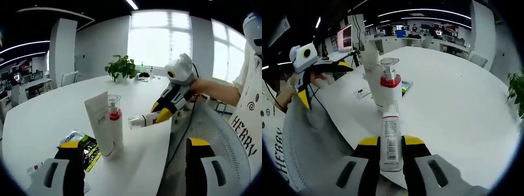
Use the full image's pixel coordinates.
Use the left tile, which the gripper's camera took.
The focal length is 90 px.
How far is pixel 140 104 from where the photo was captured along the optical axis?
571mm

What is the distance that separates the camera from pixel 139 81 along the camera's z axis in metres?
1.239

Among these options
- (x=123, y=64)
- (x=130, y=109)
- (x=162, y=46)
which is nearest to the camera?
(x=130, y=109)

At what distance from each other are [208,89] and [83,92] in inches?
32.90

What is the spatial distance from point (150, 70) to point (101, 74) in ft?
5.842

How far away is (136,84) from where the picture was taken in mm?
1064

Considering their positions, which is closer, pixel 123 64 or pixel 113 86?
pixel 113 86

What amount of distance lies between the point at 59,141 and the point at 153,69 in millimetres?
2437

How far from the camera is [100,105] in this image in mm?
163

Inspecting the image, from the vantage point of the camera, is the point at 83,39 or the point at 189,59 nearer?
the point at 189,59

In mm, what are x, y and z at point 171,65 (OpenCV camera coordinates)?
(106, -85, 221)

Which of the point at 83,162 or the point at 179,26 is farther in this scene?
the point at 179,26

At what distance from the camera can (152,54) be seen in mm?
2230

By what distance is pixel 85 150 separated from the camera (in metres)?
0.229

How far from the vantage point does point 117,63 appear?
1009 mm

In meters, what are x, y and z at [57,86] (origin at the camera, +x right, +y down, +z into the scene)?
(-2.116, -0.311, 2.087)

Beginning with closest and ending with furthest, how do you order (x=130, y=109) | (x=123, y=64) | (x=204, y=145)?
(x=204, y=145), (x=130, y=109), (x=123, y=64)

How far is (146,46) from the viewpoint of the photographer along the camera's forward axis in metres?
2.205

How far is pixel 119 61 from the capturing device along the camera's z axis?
1.027 meters

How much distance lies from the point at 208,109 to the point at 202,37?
260.4 centimetres

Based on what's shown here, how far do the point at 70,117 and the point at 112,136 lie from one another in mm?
298

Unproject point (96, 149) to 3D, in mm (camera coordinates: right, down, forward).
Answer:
(-109, 158, 243)

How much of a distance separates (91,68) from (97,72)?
0.336 metres
